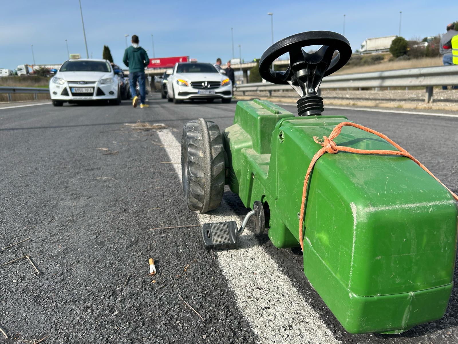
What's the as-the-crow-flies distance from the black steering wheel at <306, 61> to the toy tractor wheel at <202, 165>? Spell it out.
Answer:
thirty-five centimetres
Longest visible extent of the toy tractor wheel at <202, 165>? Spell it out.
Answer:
twenty-three centimetres
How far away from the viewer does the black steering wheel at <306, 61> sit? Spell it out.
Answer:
one hundred fifteen centimetres
